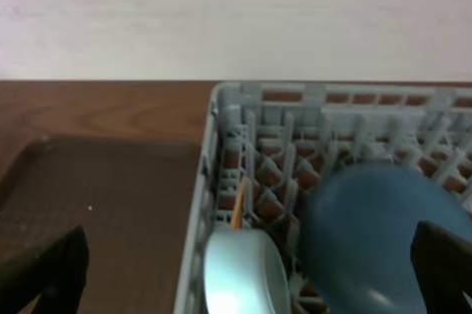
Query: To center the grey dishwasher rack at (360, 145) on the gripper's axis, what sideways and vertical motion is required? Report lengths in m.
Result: 0.171 right / 0.153 down
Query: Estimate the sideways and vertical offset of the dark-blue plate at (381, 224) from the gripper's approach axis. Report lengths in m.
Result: 0.138 right / 0.154 down
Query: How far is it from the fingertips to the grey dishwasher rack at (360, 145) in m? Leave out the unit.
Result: 0.440
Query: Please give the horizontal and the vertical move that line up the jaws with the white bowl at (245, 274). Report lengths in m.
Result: 0.002 left / 0.154 down
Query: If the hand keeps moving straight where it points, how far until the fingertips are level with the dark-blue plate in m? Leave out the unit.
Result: 0.194
